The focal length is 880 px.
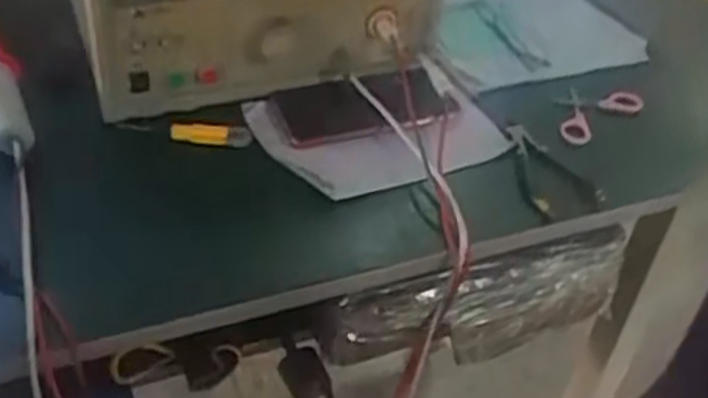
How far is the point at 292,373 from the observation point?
82.2 centimetres

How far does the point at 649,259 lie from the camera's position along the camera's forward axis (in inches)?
36.66

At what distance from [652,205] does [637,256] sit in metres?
0.143

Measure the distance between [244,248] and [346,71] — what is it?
248 millimetres

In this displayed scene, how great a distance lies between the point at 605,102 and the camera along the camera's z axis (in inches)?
34.51

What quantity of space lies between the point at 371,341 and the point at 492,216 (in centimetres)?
17.5

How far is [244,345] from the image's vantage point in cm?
82.3

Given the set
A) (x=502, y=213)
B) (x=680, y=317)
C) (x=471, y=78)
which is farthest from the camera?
(x=680, y=317)

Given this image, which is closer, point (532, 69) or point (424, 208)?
point (424, 208)

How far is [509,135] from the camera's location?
32.24 inches

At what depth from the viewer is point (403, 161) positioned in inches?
30.80

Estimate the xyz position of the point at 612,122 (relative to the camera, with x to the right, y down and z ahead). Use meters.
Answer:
(0.250, -0.074, 0.860)

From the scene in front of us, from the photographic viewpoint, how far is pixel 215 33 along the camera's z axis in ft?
2.638

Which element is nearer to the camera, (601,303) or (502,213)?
(502,213)

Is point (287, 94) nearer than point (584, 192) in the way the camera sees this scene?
No

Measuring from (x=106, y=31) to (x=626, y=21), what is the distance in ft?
2.586

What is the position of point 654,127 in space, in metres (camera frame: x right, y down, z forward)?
(0.292, -0.070, 0.866)

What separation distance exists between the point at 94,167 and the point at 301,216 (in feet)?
0.587

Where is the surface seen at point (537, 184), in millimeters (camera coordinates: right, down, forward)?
(160, -12, 775)

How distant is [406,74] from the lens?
88.5cm

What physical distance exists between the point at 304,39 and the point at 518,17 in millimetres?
324

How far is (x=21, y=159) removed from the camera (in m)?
0.712

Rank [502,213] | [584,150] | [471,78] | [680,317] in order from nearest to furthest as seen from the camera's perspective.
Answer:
1. [502,213]
2. [584,150]
3. [471,78]
4. [680,317]
